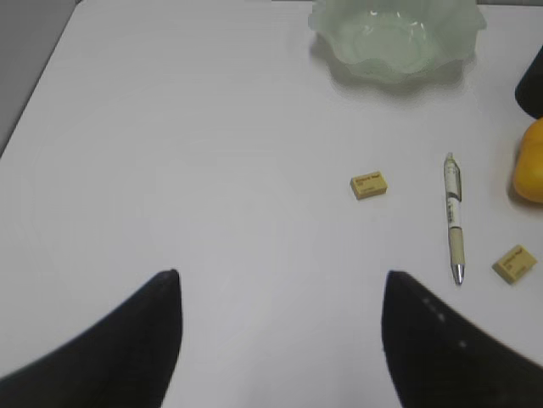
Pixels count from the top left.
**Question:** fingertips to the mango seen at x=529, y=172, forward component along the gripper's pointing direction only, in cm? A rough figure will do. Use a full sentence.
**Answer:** The fingertips would draw even with the mango seen at x=529, y=172 after a forward move of 28cm.

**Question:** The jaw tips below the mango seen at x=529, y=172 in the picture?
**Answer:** Yes.

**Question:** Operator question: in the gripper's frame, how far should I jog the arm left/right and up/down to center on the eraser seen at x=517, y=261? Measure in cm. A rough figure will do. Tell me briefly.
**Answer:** You'd move 22cm right and 12cm down.

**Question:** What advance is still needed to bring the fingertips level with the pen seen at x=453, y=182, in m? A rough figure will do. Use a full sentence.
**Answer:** To be level with the pen seen at x=453, y=182, the gripper must still advance 0.30m.

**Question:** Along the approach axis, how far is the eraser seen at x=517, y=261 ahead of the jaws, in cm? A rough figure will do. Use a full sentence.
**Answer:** Ignoring sideways offset, the eraser seen at x=517, y=261 is ahead of the fingertips along the gripper's axis by 23cm.

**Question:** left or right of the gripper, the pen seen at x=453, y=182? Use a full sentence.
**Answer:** To line up with the pen seen at x=453, y=182, the gripper must shift right.

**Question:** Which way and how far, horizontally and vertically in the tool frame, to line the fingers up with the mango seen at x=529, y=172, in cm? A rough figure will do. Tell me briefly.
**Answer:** Move 24cm right and 6cm down.

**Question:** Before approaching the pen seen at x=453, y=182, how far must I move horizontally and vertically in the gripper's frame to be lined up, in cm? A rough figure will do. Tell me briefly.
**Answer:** The gripper should go 18cm right and 8cm down.

